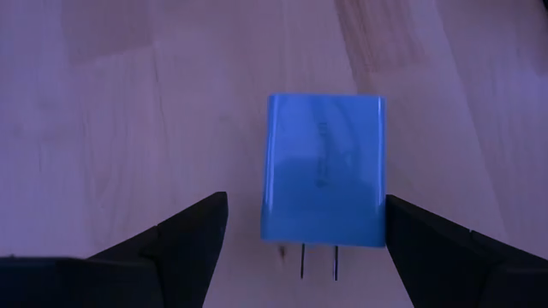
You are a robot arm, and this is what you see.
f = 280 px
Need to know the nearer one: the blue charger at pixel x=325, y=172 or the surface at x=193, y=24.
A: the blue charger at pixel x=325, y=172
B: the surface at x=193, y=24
A
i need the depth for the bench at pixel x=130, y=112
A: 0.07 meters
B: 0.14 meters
B
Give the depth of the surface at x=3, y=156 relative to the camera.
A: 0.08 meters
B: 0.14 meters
B
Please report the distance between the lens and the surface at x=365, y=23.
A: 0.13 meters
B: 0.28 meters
A
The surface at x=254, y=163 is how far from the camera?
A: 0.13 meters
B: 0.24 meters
A
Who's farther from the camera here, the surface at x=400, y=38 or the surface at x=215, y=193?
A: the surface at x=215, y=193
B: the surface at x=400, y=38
B
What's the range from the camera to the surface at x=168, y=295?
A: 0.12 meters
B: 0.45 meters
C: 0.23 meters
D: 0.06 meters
D
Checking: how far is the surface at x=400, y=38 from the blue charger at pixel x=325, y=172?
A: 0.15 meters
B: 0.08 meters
B
